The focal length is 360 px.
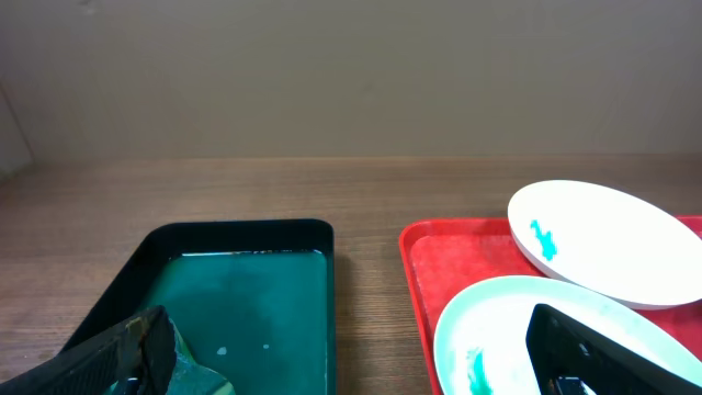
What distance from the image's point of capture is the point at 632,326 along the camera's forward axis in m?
0.282

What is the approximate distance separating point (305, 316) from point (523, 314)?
19.2cm

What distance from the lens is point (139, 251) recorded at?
347 millimetres

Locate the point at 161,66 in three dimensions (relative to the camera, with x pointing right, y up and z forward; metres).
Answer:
(-0.281, 0.196, 0.523)

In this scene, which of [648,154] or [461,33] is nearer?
[461,33]

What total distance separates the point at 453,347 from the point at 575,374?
0.220 metres

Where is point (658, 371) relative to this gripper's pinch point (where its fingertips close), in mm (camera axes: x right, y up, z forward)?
(54, 4, -34)

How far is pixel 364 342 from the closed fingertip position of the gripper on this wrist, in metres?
0.212

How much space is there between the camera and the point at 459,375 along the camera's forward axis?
0.262 metres

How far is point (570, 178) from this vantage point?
0.548 metres

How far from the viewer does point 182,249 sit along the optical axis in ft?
1.213

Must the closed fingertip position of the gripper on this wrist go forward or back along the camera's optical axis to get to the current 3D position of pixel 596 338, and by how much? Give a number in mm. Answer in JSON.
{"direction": "back", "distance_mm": 23}

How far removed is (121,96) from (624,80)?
77.6 centimetres

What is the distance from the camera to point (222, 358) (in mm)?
273

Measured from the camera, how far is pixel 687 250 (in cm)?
35.7

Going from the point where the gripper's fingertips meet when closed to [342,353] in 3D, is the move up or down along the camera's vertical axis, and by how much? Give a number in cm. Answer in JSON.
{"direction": "down", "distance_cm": 8.9}

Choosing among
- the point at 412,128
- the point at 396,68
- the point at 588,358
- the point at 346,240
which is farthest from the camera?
the point at 412,128

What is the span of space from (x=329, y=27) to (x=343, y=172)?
8.27 inches

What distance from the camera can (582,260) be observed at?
37.0 cm

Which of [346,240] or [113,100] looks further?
[113,100]

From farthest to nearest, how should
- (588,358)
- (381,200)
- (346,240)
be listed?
(381,200), (346,240), (588,358)

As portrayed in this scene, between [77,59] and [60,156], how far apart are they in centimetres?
17.9

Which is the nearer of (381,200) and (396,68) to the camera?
(381,200)

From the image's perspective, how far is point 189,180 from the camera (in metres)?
0.542

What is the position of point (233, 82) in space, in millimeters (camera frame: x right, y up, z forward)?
(-179, 175, 536)

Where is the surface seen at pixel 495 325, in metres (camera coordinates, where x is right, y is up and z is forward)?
(0.122, -0.108, 0.302)

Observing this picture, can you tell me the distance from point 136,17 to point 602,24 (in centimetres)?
65.4
